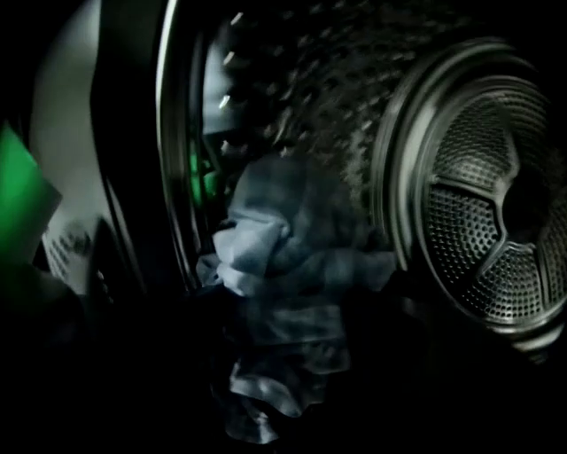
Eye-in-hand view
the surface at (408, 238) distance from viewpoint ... 21.0 cm
